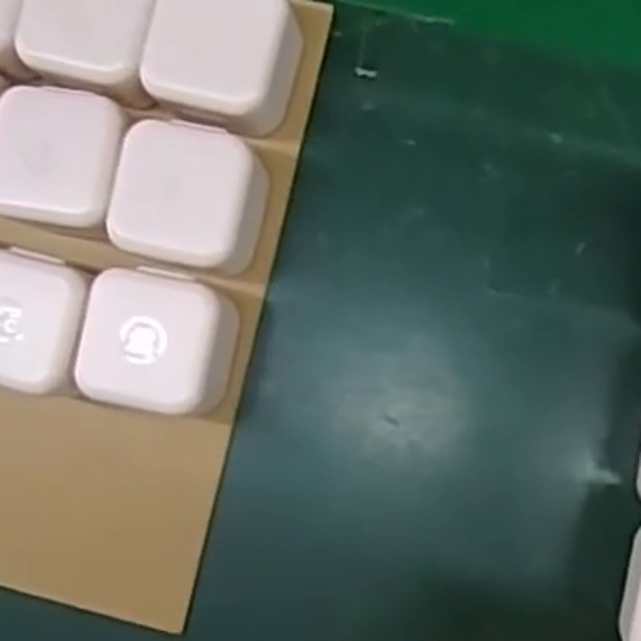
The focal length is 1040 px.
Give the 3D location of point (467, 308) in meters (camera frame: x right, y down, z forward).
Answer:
(0.062, -0.005, 0.442)

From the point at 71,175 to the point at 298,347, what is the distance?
0.383ft

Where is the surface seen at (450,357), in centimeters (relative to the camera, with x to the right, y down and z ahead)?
(5.6, 1.6, 44.3)

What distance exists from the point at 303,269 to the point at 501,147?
9.8cm

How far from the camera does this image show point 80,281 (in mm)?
426

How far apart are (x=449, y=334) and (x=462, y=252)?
0.114 ft

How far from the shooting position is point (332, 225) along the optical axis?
443 millimetres

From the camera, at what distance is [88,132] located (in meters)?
0.423

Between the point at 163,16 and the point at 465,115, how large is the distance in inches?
5.15

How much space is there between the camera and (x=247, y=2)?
41.0 cm

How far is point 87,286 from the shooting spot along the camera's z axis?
0.426 m

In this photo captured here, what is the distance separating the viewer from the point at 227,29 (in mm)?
413

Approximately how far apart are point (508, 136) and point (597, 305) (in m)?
0.081

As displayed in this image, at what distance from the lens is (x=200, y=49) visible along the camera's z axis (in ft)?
1.360

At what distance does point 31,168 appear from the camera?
1.391 ft

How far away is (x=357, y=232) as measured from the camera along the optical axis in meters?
0.441

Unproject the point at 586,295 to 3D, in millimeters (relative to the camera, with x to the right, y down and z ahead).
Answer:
(112, -11, 439)

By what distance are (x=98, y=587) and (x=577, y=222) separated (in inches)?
15.87
